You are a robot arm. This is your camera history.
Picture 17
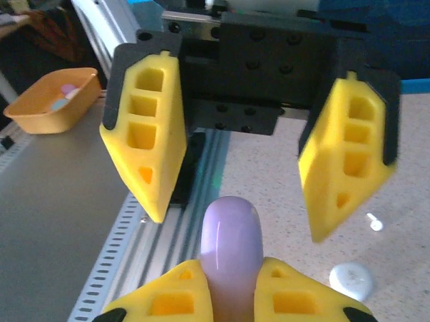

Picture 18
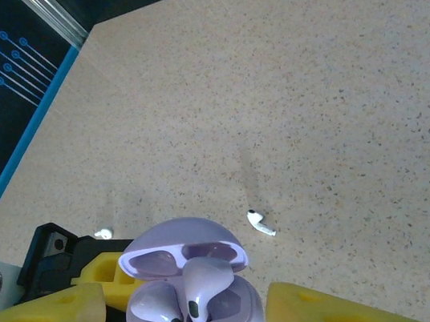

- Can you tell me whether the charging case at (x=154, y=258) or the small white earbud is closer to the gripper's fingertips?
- the charging case
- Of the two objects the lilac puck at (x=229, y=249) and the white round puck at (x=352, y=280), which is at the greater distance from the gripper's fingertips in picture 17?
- the white round puck
